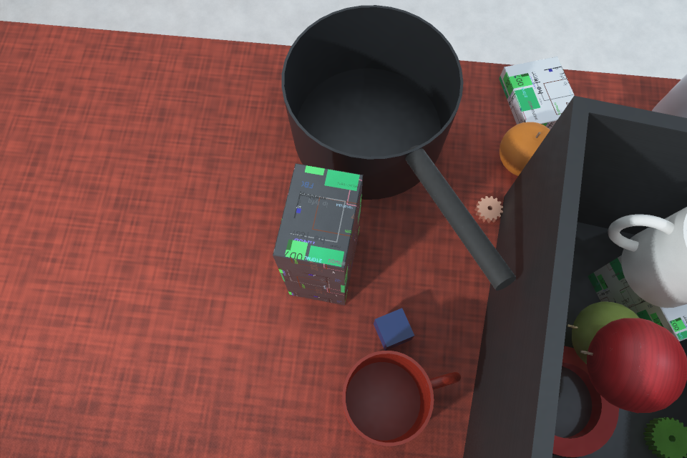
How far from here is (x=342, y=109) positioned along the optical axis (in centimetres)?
71.3

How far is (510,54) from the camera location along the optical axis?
5.067ft

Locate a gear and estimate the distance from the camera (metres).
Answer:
(491, 206), 0.659 metres

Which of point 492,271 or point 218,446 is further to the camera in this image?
point 218,446

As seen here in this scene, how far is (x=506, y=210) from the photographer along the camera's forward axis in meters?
0.641

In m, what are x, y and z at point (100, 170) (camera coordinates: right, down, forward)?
(-0.308, -0.074, 0.689)

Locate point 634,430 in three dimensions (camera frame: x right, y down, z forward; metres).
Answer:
(0.310, 0.215, 0.579)

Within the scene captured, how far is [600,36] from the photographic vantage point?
5.132ft

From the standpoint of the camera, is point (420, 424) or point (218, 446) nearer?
point (420, 424)

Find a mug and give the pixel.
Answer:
(390, 397)

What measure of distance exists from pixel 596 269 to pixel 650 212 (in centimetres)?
8.7

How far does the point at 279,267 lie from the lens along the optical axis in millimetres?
520

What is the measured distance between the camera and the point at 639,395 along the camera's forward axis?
450 mm

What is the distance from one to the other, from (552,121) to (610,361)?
0.332m

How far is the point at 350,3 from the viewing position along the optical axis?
160.8cm

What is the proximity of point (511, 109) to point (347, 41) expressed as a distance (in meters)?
0.232

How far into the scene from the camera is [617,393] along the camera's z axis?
1.510ft

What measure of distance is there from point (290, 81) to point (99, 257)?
30.9 centimetres

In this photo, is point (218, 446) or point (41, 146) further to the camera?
point (41, 146)
